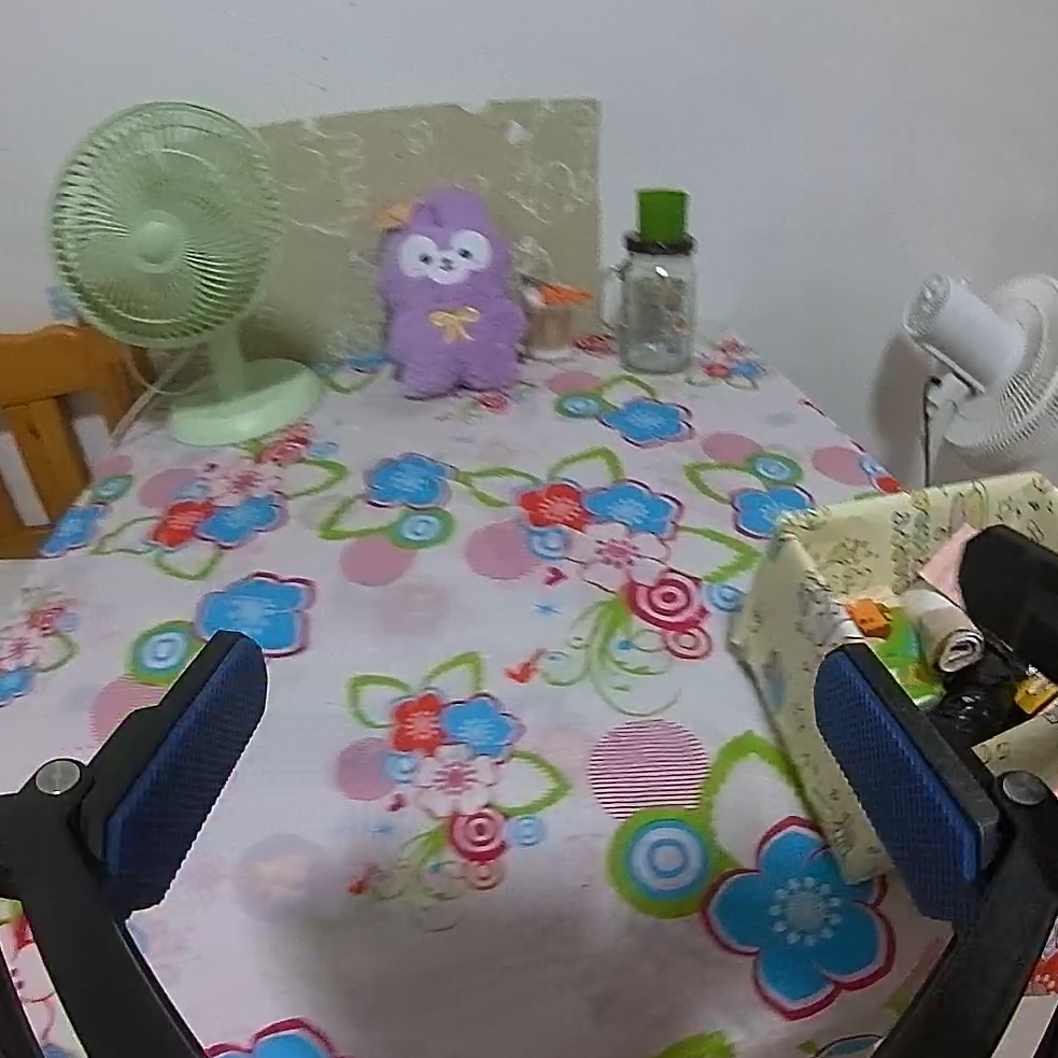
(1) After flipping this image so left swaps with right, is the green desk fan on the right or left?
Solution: right
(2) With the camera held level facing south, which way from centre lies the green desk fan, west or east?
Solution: east
